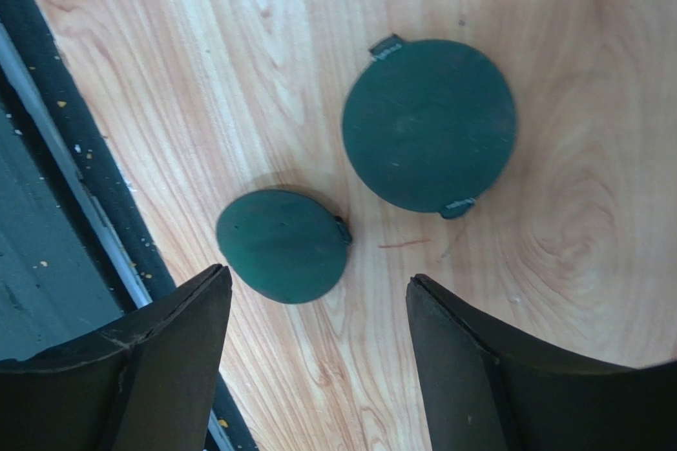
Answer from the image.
If someone at the camera is told to take the rightmost of the two, which do they pick, the bigger dark green disc @ (429, 124) or the small dark green disc @ (283, 244)? Answer in JSON.

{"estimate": "the bigger dark green disc"}

Which way should a wrist camera swing, right or left, to re-center its view from the small dark green disc @ (283, 244) to the bigger dark green disc @ (429, 124)? Answer in JSON.

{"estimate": "right"}

